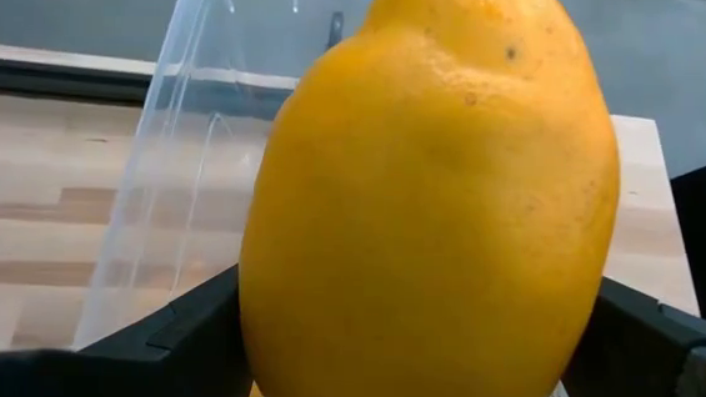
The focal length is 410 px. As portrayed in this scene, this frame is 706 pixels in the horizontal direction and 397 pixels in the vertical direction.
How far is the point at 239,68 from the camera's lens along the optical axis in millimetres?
242

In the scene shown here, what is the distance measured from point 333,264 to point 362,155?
1.9 cm

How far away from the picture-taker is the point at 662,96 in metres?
1.48

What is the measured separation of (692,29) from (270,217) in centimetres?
222.1

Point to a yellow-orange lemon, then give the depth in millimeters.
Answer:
(432, 214), 64 millimeters

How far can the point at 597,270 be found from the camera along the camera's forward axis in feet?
0.22

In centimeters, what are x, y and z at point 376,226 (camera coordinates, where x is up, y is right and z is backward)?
(-0.5, 0.4, -6.5)

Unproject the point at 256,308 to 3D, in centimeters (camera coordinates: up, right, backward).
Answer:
(-2.1, -1.8, -7.7)

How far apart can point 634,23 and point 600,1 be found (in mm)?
160

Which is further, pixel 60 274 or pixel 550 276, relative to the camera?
pixel 60 274

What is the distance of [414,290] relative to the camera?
0.07 meters

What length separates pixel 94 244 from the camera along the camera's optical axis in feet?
0.97

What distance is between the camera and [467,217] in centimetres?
6.3

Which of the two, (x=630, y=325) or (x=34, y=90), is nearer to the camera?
(x=630, y=325)

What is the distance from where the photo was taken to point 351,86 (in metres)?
0.07

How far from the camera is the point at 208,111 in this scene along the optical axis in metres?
0.34

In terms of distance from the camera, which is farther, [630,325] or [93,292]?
[93,292]

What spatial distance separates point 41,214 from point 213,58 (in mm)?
193
